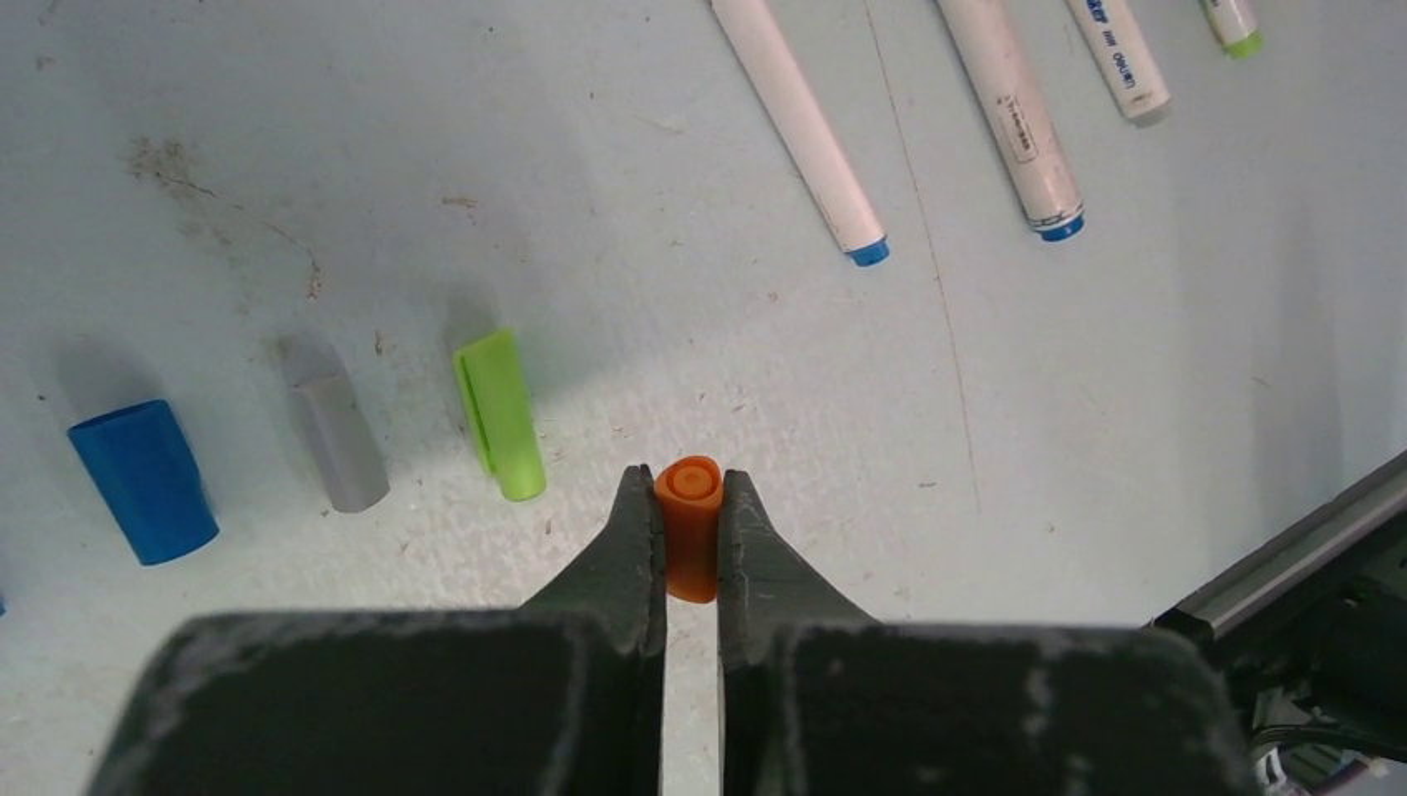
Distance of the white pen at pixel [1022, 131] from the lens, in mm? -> approximately 203 mm
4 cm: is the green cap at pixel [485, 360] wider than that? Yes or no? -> no
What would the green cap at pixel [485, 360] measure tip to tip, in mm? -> approximately 40 mm
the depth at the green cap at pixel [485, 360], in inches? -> approximately 6.4 in
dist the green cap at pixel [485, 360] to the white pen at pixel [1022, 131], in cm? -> approximately 16.2 cm
